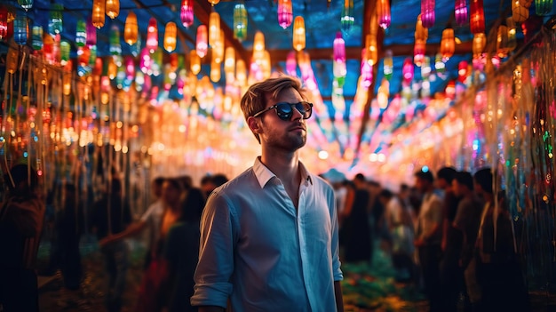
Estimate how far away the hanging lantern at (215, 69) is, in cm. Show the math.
Edges: (214, 60), (213, 82)
Actual size ≈ 23.5 cm
Size in pixels = √((214 - 213)² + (82 - 60)²) = 22 px
Focal length ≈ 440 px
Distance = focal length · actual size / size in pixels = 440 · 23.5 / 22 = 470.0 cm
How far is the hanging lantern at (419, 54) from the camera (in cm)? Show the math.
Edges: (419, 39), (419, 66)
Actual size ≈ 24.2 cm
Size in pixels = 66 - 39 = 27 px
Distance = focal length · actual size / size in pixels = 440 · 24.2 / 27 = 394.4 cm
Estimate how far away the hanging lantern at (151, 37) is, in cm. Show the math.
Edges: (152, 17), (152, 53)
Actual size ≈ 31.1 cm
Size in pixels = 53 - 17 = 36 px
Distance = focal length · actual size / size in pixels = 440 · 31.1 / 36 = 380.1 cm
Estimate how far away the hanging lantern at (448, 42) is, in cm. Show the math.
Edges: (448, 28), (446, 61)
Actual size ≈ 27.7 cm
Size in pixels = √((448 - 446)² + (61 - 28)²) = 33 px
Distance = focal length · actual size / size in pixels = 440 · 27.7 / 33 = 369.3 cm
